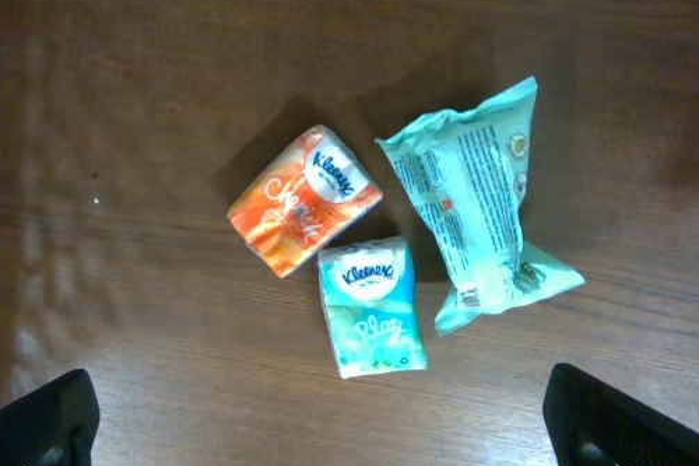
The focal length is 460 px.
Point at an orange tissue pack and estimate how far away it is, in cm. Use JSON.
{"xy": [305, 200], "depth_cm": 25.1}
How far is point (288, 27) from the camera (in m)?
0.259
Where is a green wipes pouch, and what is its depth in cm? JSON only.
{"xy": [480, 205], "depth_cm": 22.3}
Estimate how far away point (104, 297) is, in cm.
29.9
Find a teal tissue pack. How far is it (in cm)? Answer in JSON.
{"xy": [372, 311], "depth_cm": 25.4}
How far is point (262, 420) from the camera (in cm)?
30.7
